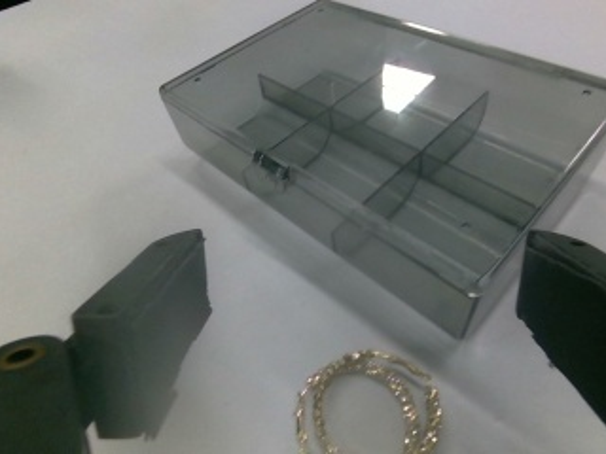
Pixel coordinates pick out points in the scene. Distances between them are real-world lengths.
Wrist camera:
**Question:** Kindly provide the distance between the point at <216, 180> and the point at <93, 277>. Reply in plain English.
**Answer:** The direct distance between the point at <216, 180> and the point at <93, 277> works out to 79 mm.

**Question:** At what distance from the camera does the point at <302, 339> appear? Reply in plain English.
**Answer:** Seen from the camera, the point at <302, 339> lies at a depth of 167 mm.

**Question:** is the point at <216, 180> further away than 400 mm from cam
Return a boolean.
**Answer:** False

**Question:** Is the point at <188, 129> located more distant from the camera compared to the point at <190, 243>? Return a boolean.
**Answer:** True

**Question:** Please tell me the depth of the point at <69, 307> as seen from the camera. Reply in plain English.
**Answer:** Relative to the camera, the point at <69, 307> sits at a depth of 196 mm.

**Question:** For the log: distance between the point at <190, 243> and the point at <44, 318>? Reply in plain English.
**Answer:** The distance of the point at <190, 243> from the point at <44, 318> is about 144 mm.

**Question:** Based on this photo, what's the distance between the point at <69, 307> and the point at <188, 129>? Reply in plain English.
**Answer:** Measured in 3D, the distance from the point at <69, 307> to the point at <188, 129> is 104 mm.

